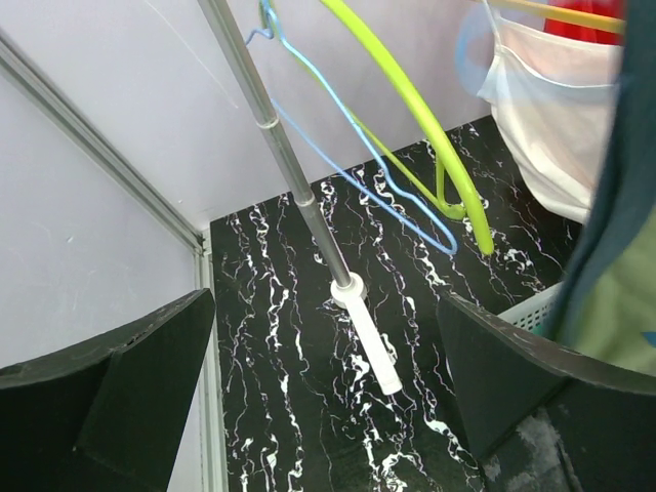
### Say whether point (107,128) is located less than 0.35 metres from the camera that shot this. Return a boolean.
False

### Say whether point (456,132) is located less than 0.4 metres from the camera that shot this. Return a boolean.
False

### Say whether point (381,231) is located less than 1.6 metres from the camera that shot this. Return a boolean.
True

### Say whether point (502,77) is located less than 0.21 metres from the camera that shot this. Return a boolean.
False

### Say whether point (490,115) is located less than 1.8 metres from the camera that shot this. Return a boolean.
True

